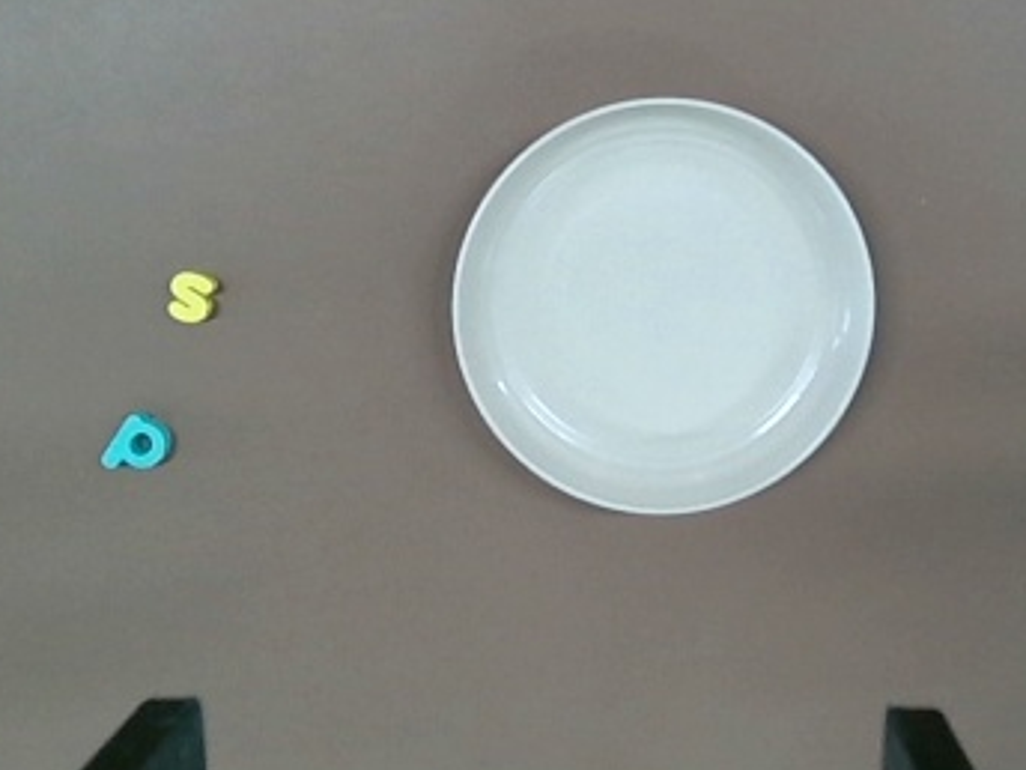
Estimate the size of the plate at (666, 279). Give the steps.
Real span: about 19.7 cm
Opposite edges: (454, 305), (872, 305)
Span in pixels = 872 - 454 = 418 px
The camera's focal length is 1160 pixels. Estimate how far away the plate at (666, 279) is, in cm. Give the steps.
Distance from the camera = focal length * real span / span in pixels = 1160 * 19.7 / 418 = 54.7 cm
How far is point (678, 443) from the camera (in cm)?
57.0
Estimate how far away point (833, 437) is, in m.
0.577
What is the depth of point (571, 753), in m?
0.604
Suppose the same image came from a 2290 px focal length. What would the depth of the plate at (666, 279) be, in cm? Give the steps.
Distance from the camera = focal length * real span / span in pixels = 2290 * 19.7 / 418 = 107.9 cm
